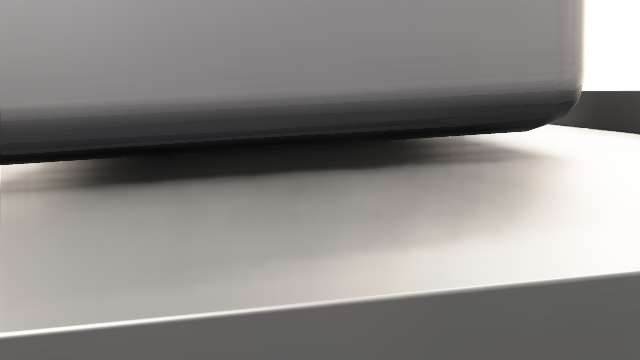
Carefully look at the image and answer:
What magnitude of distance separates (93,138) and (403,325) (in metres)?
0.341

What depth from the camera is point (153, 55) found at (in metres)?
0.438

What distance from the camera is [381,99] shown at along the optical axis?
1.543 ft

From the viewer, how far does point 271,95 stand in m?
0.456

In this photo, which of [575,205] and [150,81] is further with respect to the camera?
[150,81]

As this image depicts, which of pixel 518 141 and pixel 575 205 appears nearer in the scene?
pixel 575 205

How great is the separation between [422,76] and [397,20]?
5.0 cm

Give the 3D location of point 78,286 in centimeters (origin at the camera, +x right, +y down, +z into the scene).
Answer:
(-9.4, 4.1, 22.1)

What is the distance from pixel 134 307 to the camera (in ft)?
0.643

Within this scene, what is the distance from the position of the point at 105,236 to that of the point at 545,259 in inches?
8.45

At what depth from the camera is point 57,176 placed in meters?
0.546

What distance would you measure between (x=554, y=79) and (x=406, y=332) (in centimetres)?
36.2

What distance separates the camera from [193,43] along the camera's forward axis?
441 mm

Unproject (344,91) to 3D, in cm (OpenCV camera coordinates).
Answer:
(2.0, -7.2, 46.3)

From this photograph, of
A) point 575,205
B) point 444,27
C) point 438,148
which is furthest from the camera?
point 438,148

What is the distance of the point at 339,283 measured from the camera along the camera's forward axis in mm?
209

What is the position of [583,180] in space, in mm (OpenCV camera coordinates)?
(179, 0, 386)

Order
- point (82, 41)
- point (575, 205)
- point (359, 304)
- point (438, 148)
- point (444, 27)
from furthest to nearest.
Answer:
point (438, 148), point (444, 27), point (82, 41), point (575, 205), point (359, 304)

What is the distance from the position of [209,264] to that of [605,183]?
0.270 meters

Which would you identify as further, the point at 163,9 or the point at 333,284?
the point at 163,9

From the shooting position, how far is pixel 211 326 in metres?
0.187

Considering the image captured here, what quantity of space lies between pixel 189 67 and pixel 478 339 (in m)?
0.323

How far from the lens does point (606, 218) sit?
283 mm
